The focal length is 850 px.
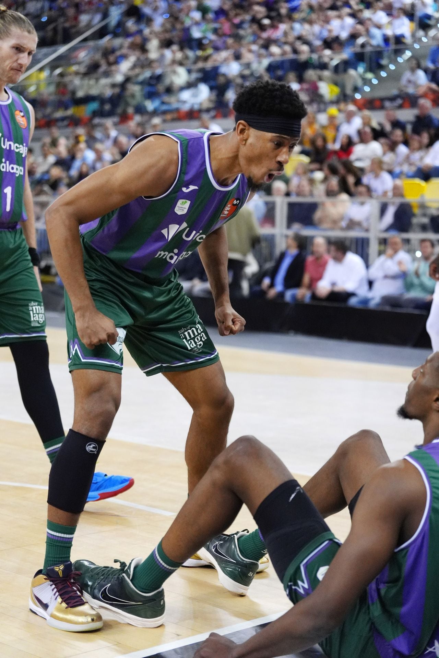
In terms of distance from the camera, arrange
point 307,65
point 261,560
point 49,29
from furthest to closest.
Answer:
point 49,29
point 307,65
point 261,560

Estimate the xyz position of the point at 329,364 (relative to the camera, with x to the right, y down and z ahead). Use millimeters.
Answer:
(1100, 351, 8500)

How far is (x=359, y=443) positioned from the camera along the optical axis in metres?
2.42

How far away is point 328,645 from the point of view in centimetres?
208

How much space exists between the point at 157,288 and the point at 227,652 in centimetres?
140

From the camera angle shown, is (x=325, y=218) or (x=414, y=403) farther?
(x=325, y=218)

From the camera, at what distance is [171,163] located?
2.69m

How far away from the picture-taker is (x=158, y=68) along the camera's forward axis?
59.3 feet

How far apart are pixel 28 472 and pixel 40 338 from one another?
97 cm

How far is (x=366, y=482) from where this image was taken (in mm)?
2125

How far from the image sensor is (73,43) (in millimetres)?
21422

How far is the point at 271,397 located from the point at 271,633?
4.73 m

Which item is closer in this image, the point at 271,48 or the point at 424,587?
the point at 424,587

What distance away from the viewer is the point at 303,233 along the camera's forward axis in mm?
11508

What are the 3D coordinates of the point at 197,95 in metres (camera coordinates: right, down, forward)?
(-0.44, -4.59, 16.72)

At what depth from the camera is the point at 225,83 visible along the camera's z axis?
16.2 meters

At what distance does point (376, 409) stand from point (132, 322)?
3.59m

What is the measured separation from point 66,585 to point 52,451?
1059 millimetres

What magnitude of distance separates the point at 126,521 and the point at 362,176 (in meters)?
9.52

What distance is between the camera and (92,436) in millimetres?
2676

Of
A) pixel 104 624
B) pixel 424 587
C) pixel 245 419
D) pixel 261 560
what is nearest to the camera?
pixel 424 587

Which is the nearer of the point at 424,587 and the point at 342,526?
the point at 424,587

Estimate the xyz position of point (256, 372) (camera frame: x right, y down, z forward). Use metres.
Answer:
(0.34, 0.40, 7.89)
